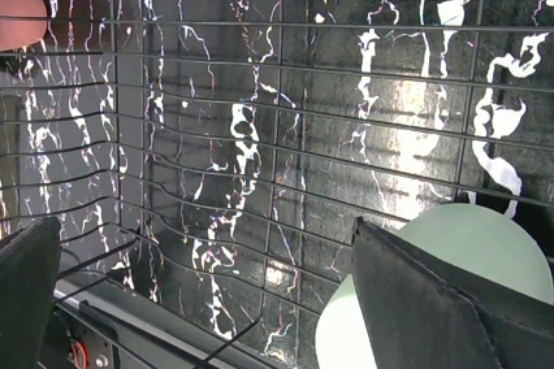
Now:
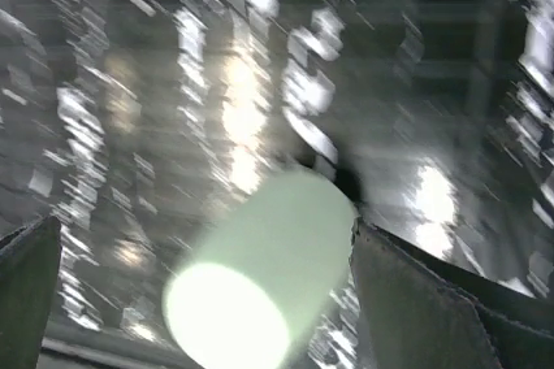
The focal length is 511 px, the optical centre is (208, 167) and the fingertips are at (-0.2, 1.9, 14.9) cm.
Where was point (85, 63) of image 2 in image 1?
[262, 81]
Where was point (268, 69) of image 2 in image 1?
[460, 99]
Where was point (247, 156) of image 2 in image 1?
[420, 189]
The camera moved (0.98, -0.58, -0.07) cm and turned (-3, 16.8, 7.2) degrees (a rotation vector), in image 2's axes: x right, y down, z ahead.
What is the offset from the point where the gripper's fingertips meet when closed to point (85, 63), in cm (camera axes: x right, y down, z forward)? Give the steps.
In image 1: (262, 81)
Lens distortion: small, but the shift is too small to rely on once the turn is undone
Depth: about 36.0 cm
Right of the camera = (x - centre x) * depth / focal length = (85 - 208) * 36.0 / 511 = -8.7 cm
Down from the camera = (y - centre y) * depth / focal length = (63 - 167) * 36.0 / 511 = -7.3 cm
From the fingertips = (right, down, depth) - fingertips = (-8.7, -7.3, 36.0) - (-0.2, 1.9, 14.9) = (-8.5, -9.2, 21.1) cm
Between the fingers? no
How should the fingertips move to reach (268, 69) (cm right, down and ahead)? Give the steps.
In image 1: (460, 99)
Lens distortion: small, but the shift is too small to rely on once the turn is undone
Depth: about 30.7 cm
Right of the camera = (x - centre x) * depth / focal length = (268 - 208) * 30.7 / 511 = 3.6 cm
Down from the camera = (y - centre y) * depth / focal length = (69 - 167) * 30.7 / 511 = -5.9 cm
From the fingertips = (right, down, depth) - fingertips = (3.6, -5.9, 30.7) - (-0.2, 1.9, 14.9) = (3.8, -7.8, 15.8) cm
Between the fingers? no
